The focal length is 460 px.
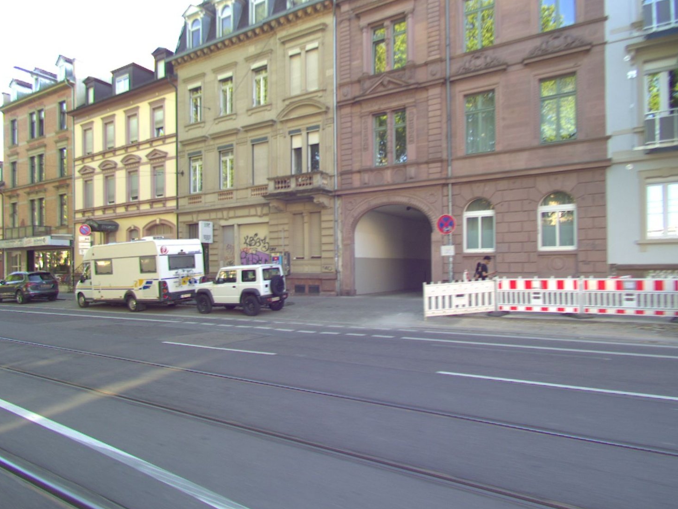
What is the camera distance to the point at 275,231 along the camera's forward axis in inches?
877

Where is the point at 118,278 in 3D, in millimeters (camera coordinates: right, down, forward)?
(-9012, 964, 18465)

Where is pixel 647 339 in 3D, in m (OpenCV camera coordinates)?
(6.55, 1.76, 10.34)

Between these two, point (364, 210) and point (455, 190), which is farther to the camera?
point (364, 210)

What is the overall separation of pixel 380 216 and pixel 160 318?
11671 millimetres

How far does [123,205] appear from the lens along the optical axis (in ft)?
93.8

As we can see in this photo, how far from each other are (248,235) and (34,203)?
22.3 meters

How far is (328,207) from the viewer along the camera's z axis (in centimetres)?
2059

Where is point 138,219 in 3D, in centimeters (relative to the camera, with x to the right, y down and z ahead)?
(-1234, -209, 2789)

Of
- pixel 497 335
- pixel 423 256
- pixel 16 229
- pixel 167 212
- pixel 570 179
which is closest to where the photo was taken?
pixel 497 335

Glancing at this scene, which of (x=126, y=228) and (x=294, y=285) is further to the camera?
(x=126, y=228)

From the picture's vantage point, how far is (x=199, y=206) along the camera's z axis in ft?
81.8

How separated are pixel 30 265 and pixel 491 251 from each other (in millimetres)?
34564

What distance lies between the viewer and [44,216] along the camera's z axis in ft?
110

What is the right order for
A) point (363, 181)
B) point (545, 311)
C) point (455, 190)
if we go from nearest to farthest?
point (545, 311)
point (455, 190)
point (363, 181)

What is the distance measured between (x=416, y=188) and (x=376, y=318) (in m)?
6.23

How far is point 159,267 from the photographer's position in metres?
17.2

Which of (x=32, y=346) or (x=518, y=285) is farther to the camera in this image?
(x=518, y=285)

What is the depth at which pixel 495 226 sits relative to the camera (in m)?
18.1

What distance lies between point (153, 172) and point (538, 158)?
69.0 feet

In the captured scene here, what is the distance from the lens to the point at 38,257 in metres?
35.6

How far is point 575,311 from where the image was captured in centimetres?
1289

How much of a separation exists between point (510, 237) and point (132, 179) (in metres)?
22.7
